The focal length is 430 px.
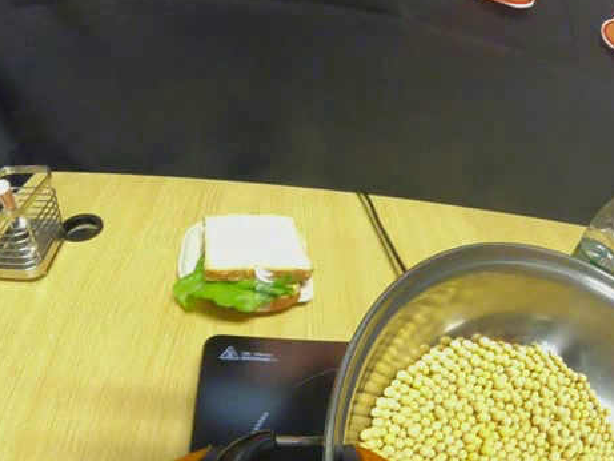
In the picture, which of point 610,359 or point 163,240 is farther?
point 163,240

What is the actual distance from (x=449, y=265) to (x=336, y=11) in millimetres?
444

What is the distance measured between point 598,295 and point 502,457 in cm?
14.3

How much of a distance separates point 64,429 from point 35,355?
9.6 centimetres

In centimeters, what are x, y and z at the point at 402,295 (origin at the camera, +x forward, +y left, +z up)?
(20.0, -4.7, -3.5)

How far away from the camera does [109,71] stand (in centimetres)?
53.0

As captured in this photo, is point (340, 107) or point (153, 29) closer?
point (153, 29)

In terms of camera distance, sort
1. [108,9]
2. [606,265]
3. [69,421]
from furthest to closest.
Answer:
[108,9], [606,265], [69,421]

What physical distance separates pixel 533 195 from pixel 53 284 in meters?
0.763

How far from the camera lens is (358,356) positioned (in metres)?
0.161

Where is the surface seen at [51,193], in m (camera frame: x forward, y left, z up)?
(0.399, 0.276, 0.051)

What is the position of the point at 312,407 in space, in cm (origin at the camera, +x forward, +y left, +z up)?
(27.9, -0.6, -14.3)

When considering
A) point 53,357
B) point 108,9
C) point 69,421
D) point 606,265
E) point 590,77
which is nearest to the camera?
point 69,421

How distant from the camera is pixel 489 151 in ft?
2.092

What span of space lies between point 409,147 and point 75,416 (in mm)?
593

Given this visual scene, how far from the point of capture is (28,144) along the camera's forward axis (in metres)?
0.596

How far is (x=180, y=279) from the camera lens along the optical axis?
0.414 m

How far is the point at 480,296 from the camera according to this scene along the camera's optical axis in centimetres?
24.7

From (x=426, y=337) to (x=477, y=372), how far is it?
43 millimetres

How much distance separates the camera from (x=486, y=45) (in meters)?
0.520

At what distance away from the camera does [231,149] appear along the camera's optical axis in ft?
2.066

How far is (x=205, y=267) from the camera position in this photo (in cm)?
39.8

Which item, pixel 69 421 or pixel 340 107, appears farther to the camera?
pixel 340 107
